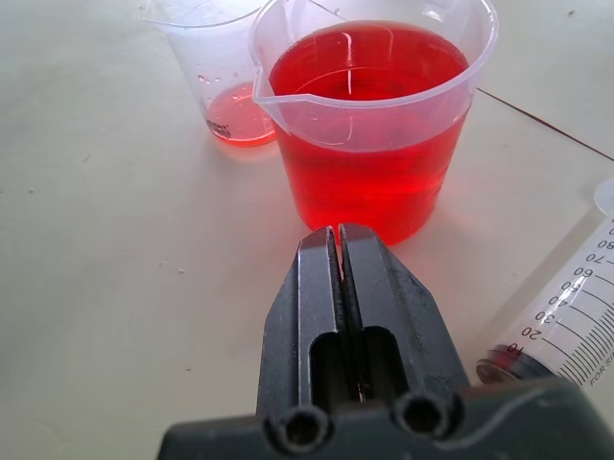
> How much farther into the scene does the spot at (171,287) lie than the spot at (507,401) in mm?
approximately 140 mm
> Report the point-to-point distance between the spot at (141,139) and the spot at (77,214). Use mm.
approximately 63 mm
> Which is nearer to the camera, would you say: the spot at (484,443) or the spot at (141,139)?
the spot at (484,443)
> How far is the spot at (277,201) from me, looking through this camera in mm?
approximately 214 mm
> From where this photo was taken, how far away is the spot at (77,214) in mm?
approximately 216 mm
> How far is the spot at (140,177) from where the picture was taken in mm?
approximately 228 mm
> The spot at (277,201) and the spot at (507,401): distance in mm?
approximately 175 mm
